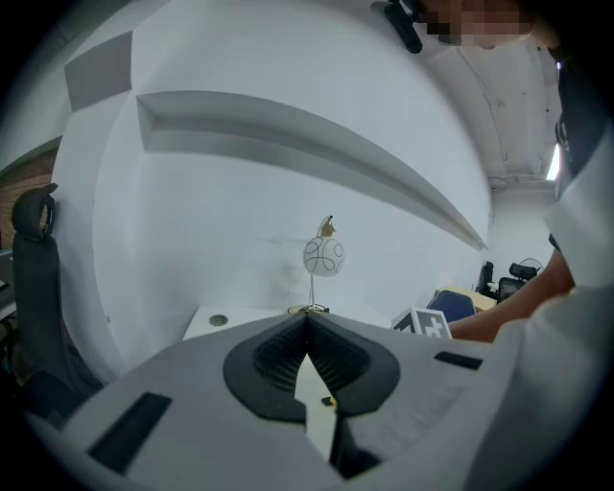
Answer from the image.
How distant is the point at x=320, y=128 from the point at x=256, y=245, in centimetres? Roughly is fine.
48 centimeters.
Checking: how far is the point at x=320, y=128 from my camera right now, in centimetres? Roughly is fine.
42 centimeters.
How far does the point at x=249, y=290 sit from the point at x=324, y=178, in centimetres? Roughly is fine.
54 centimeters.
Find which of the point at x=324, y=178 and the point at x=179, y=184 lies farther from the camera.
The point at x=324, y=178.
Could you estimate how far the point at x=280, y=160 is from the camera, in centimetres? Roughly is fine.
49 centimeters.
